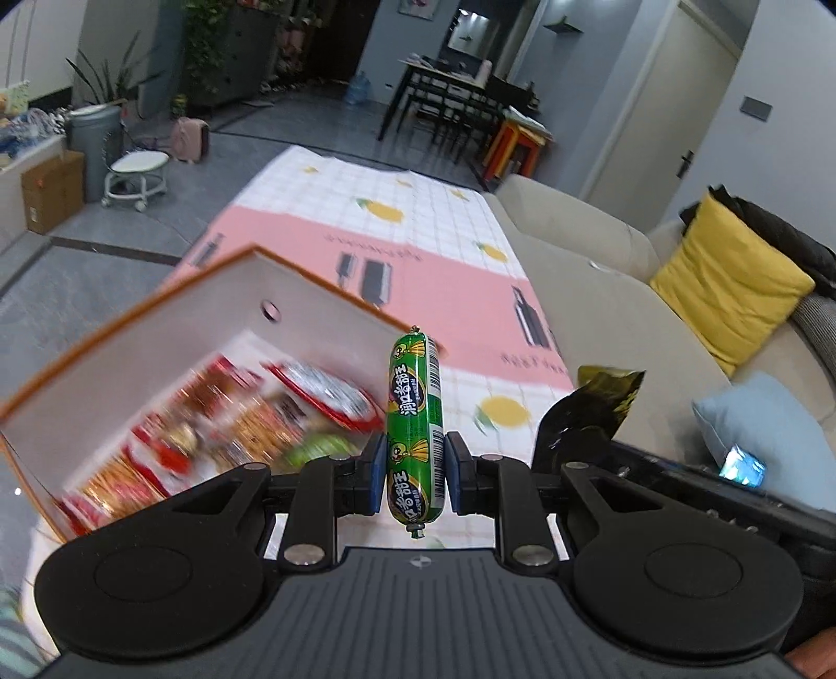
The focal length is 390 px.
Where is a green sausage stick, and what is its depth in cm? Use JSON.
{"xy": [415, 418], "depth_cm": 14.8}
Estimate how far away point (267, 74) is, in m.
3.166
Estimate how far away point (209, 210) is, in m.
1.327
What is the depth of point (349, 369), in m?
0.381
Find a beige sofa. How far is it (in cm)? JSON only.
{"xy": [600, 292], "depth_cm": 85.3}
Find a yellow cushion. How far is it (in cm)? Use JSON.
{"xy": [732, 282], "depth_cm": 80.8}
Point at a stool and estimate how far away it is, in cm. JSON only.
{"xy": [139, 161], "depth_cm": 112.2}
